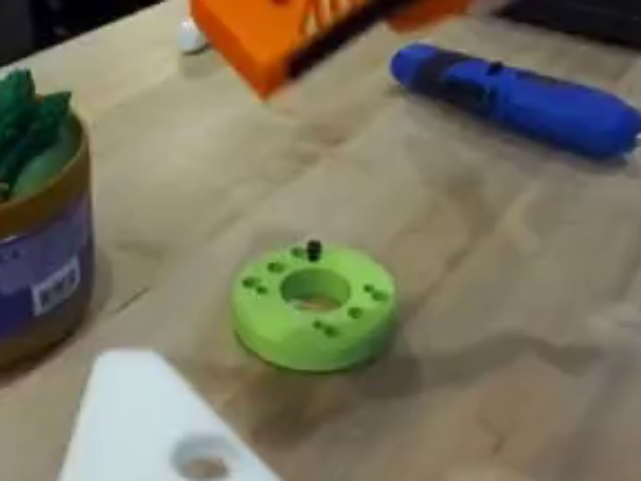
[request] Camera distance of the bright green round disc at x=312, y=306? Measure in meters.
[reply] 0.446 m.
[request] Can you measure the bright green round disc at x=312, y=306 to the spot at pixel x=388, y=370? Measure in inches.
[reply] 2.4 in.
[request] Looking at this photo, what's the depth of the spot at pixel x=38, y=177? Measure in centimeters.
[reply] 37.6 cm.
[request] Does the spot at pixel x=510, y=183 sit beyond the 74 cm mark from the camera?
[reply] No.
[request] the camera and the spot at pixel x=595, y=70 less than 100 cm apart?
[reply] Yes.
